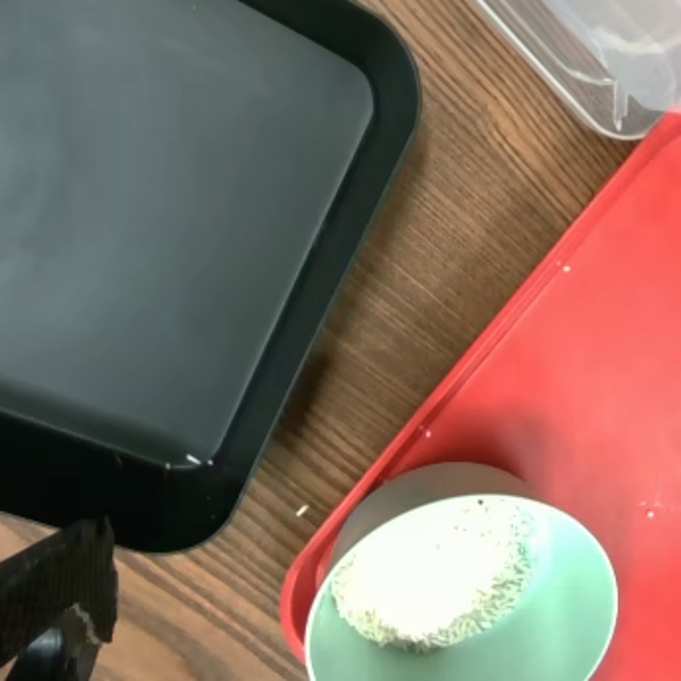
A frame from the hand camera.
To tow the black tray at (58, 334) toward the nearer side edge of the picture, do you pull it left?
yes
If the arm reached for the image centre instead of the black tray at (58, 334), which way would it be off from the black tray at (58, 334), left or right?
right
